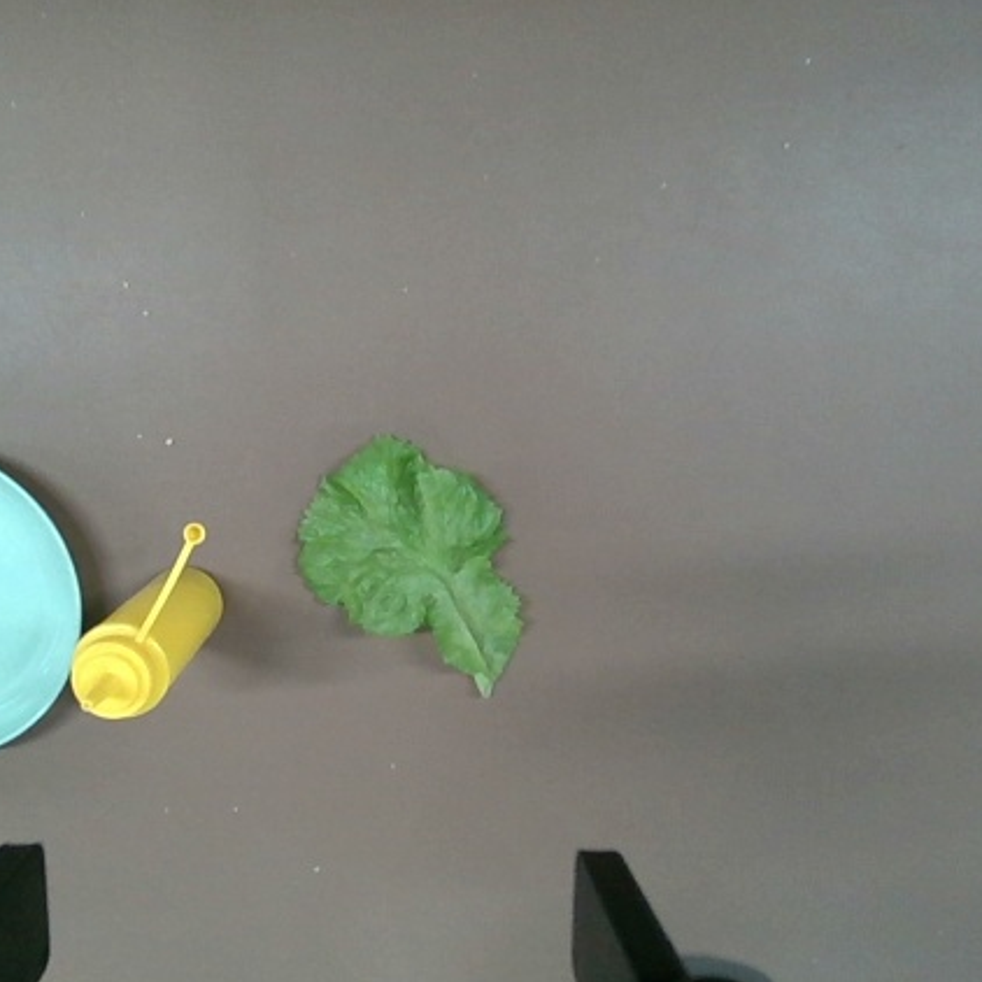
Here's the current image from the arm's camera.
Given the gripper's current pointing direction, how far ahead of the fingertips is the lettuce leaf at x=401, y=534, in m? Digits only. 0.384
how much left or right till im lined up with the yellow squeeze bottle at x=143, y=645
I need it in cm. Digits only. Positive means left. 9.6
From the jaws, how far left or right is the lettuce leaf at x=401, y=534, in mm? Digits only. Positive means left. -28
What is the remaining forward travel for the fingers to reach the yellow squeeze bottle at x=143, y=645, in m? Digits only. 0.254
